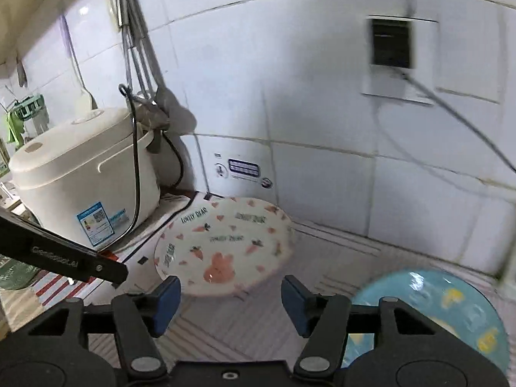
The carrot-and-rabbit plate has a depth from the camera of thirty-nine centimetres.
The real-world width of the carrot-and-rabbit plate is close to eighteen centimetres.
